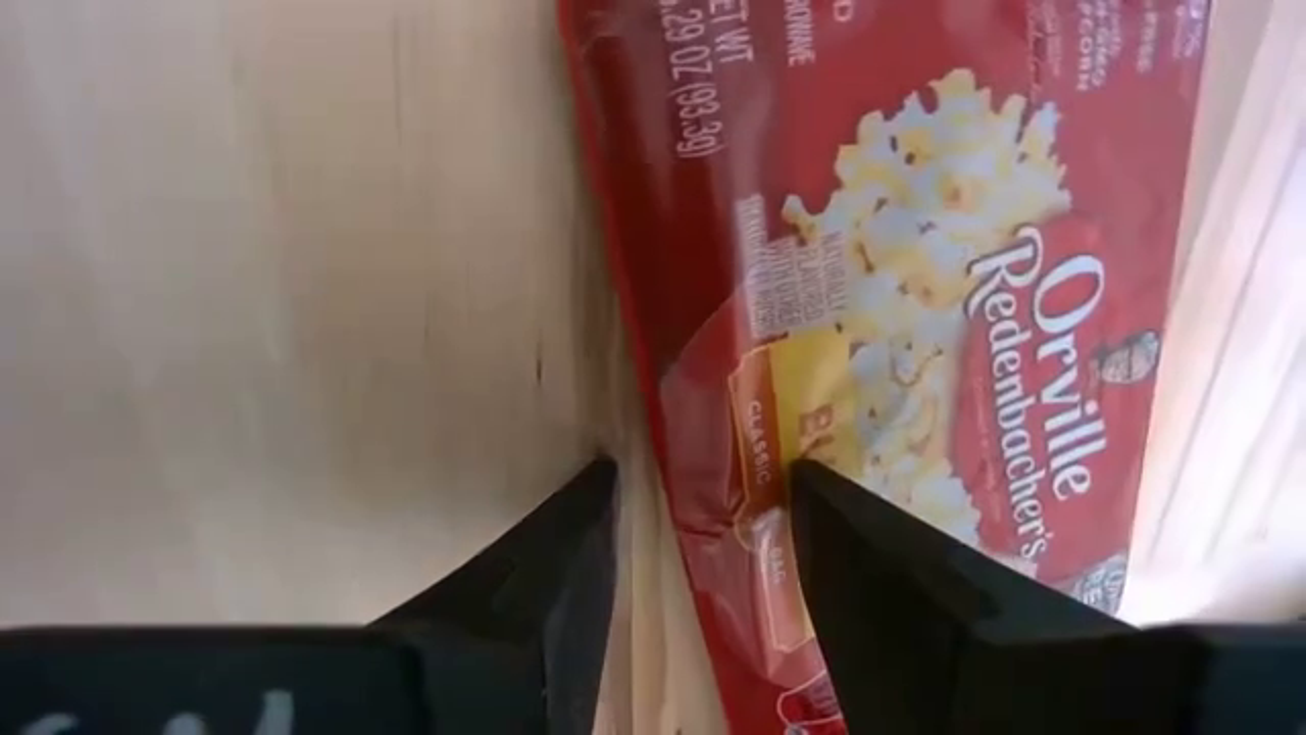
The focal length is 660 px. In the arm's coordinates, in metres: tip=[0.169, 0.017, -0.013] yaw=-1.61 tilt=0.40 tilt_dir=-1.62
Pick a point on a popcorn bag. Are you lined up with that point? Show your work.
Popcorn bag: pixel (886, 166)
Spot straight below the gripper: (711, 483)
Offset right in the image ≈ 0.021 m
Offset up in the image ≈ 0.051 m
Image right, in the arm's axes = (cos(yaw), sin(yaw)) = (cos(-1.61), sin(-1.61)) = (-0.039, -0.999)
Image up, in the arm's axes = (-sin(yaw), cos(yaw)) = (0.999, -0.039)
Move = offset right · image right + offset up · image up = 0.021 · (-0.039, -0.999) + 0.051 · (0.999, -0.039) = (0.050, -0.023) m
New position = tip + move = (0.169, 0.017) + (0.050, -0.023) = (0.219, -0.006) m
Length of the move = √(0.050² + (-0.023)²) = 0.055 m
Lined up (within 0.02 m)? 0.055 ≥ 0.02, so no
